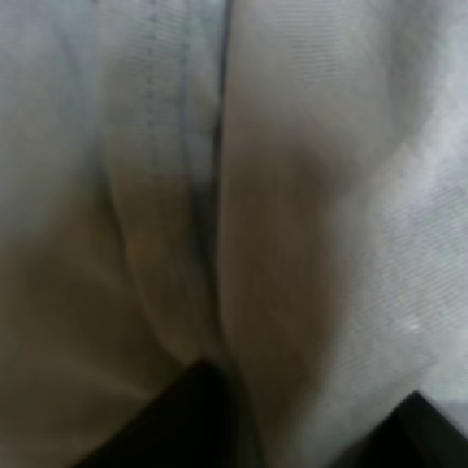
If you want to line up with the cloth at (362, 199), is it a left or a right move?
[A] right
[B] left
A

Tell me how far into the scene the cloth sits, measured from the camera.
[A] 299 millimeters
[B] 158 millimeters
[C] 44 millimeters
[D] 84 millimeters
D

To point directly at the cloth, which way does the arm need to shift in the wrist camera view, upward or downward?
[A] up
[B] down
A

